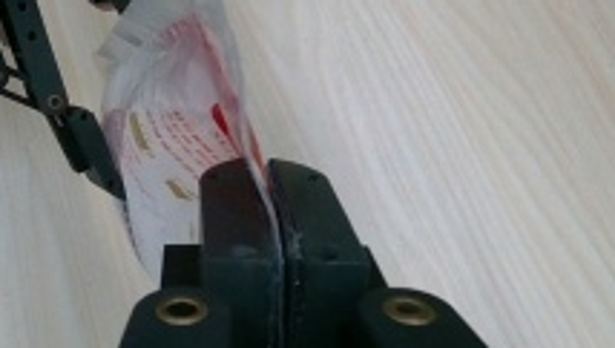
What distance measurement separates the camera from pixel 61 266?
331 mm

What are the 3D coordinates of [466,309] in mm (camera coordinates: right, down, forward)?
(86, 74, 363)

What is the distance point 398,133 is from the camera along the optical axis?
0.390 metres

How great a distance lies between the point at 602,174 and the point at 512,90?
0.231 ft

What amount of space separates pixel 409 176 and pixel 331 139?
5.0 cm

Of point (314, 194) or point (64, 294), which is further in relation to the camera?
point (64, 294)

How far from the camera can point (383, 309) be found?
7.4cm

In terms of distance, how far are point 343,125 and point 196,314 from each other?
1.054ft

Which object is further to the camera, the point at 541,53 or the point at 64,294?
the point at 541,53

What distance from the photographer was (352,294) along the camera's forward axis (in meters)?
0.080

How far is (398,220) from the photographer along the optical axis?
1.223ft

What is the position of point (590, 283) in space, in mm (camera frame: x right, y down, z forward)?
(156, 61, 380)

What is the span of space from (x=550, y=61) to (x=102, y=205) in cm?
29.2

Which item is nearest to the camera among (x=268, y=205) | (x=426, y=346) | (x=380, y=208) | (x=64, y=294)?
(x=426, y=346)

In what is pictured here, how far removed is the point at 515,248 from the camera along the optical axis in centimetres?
37.9

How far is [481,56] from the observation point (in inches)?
16.40

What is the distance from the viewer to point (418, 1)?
0.422 metres
